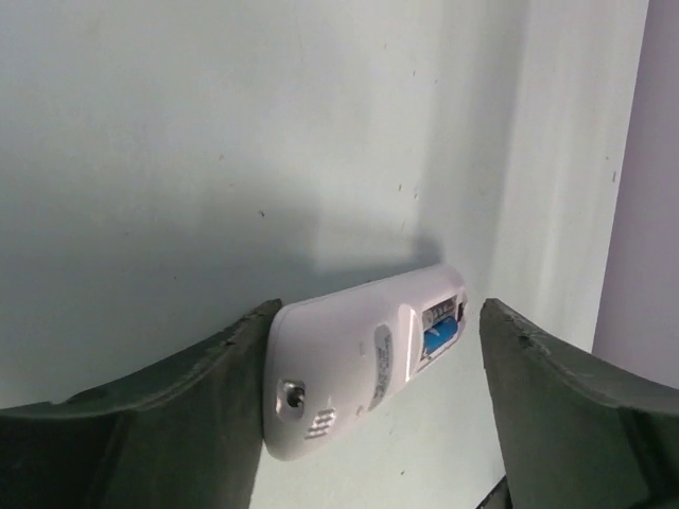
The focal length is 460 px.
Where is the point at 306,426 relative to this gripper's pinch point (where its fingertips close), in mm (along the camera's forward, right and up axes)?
(-18, -22, -30)

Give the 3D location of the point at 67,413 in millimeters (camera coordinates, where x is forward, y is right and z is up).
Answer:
(67, -38, -22)

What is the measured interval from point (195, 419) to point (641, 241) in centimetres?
76.5

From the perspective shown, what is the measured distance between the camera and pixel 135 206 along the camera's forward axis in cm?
11.6

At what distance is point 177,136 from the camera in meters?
0.122

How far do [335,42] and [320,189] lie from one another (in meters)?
0.051

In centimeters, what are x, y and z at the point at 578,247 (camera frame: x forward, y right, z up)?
(49.6, 27.3, 0.8)

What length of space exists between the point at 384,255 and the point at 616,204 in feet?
2.146

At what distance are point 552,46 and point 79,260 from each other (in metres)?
0.352

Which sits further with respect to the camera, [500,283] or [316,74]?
[500,283]

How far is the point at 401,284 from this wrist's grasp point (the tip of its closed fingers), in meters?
0.038

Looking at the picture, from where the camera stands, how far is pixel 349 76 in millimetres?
167

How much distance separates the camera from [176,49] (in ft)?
0.387

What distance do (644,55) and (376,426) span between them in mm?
760

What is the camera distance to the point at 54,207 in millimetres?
103

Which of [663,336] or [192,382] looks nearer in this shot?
[192,382]

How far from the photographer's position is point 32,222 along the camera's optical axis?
101 mm

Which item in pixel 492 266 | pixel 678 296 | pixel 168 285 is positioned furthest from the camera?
pixel 678 296

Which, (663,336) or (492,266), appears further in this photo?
(663,336)

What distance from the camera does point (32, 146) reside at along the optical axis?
0.099m

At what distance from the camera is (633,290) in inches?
26.52

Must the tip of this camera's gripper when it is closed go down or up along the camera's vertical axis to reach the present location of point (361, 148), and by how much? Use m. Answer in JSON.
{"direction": "up", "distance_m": 0.060}

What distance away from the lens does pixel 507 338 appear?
0.119 m

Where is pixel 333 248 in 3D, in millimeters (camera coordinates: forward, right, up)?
(174, -2, 2)

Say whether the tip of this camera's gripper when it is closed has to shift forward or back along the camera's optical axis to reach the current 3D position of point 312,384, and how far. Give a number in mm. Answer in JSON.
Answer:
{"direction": "back", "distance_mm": 18}

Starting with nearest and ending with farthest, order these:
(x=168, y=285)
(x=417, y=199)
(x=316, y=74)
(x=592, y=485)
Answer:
(x=592, y=485) → (x=168, y=285) → (x=316, y=74) → (x=417, y=199)

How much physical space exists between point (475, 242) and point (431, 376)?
86 mm
